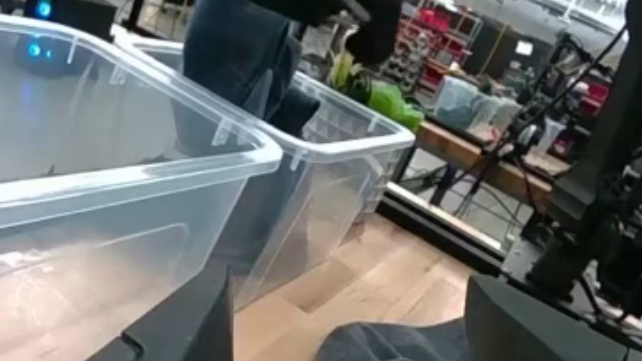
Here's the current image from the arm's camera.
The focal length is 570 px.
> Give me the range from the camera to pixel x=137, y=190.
roughly 23.0 centimeters
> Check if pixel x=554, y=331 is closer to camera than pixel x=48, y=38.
yep
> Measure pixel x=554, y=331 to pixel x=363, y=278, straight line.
roughly 54.1 centimeters
